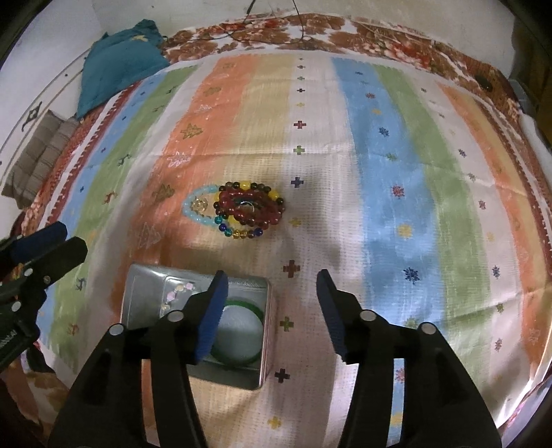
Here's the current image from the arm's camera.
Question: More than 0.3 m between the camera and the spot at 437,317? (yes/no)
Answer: No.

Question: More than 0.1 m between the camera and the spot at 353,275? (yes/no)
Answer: Yes.

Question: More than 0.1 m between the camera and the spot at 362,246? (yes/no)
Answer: Yes.

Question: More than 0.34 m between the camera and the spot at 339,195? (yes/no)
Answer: No.

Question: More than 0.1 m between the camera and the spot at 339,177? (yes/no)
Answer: Yes.

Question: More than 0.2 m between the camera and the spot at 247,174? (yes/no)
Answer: Yes.

